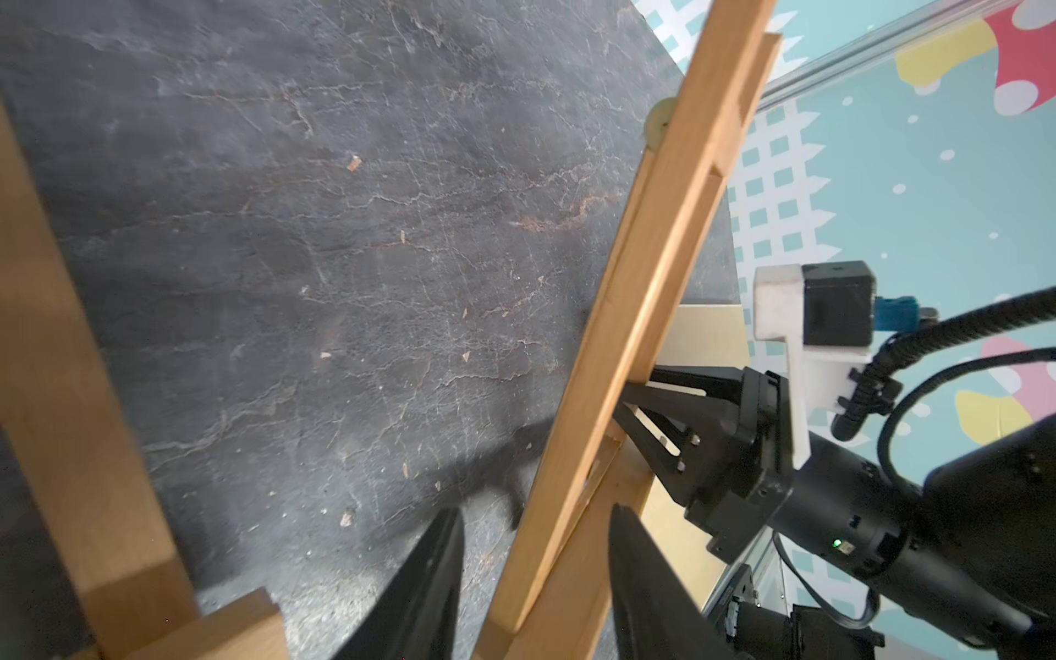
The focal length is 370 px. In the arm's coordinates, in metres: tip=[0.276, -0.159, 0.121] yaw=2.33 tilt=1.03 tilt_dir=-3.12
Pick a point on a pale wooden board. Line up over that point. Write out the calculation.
Pale wooden board: at (111, 542)
Where the gripper would land: (355, 477)
Error right in the image ≈ -0.073 m
Error up in the image ≈ -0.004 m
Image right, in the arm's axes = (cos(yaw), sin(yaw)) = (cos(2.33), sin(2.33)) = (-0.688, 0.725)
Image up, in the arm's axes = (-sin(yaw), cos(yaw)) = (-0.725, -0.688)
Move = error right · image right + error up · image up = -0.073 · (-0.688, 0.725) + (-0.004) · (-0.725, -0.688) = (0.053, -0.050) m
Target = tip + move = (0.276, -0.159) + (0.053, -0.050) = (0.329, -0.209) m
Distance to move = √(0.053² + (-0.050)²) = 0.073 m
Lined up already (within 0.02 m)? 0.073 ≥ 0.02, so no
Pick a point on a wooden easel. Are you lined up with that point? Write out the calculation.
Wooden easel: at (133, 571)
Where the gripper would land: (355, 477)
Error right in the image ≈ -0.068 m
Error up in the image ≈ -0.012 m
Image right, in the arm's axes = (cos(yaw), sin(yaw)) = (cos(2.33), sin(2.33)) = (-0.688, 0.725)
Image up, in the arm's axes = (-sin(yaw), cos(yaw)) = (-0.725, -0.688)
Move = error right · image right + error up · image up = -0.068 · (-0.688, 0.725) + (-0.012) · (-0.725, -0.688) = (0.055, -0.041) m
Target = tip + move = (0.276, -0.159) + (0.055, -0.041) = (0.331, -0.200) m
Distance to move = √(0.055² + (-0.041)²) = 0.069 m
Lined up (within 0.02 m)? 0.069 ≥ 0.02, so no
